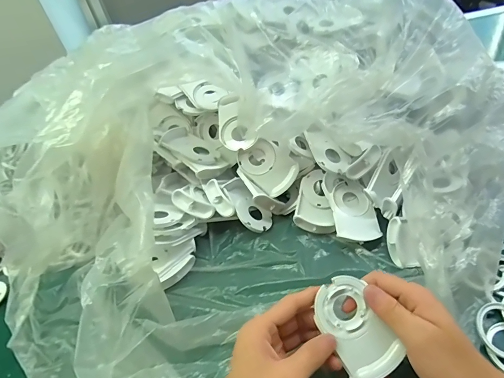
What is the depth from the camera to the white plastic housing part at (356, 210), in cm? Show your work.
Edge pixels: (340, 175), (361, 241)
Real span across the view: about 9.1 cm
Apparent span = sqrt((361 - 340)^2 + (241 - 175)^2) = 69 px
Focal length: about 340 px
Depth = focal length * real span / apparent span = 340 * 9.1 / 69 = 44.8 cm
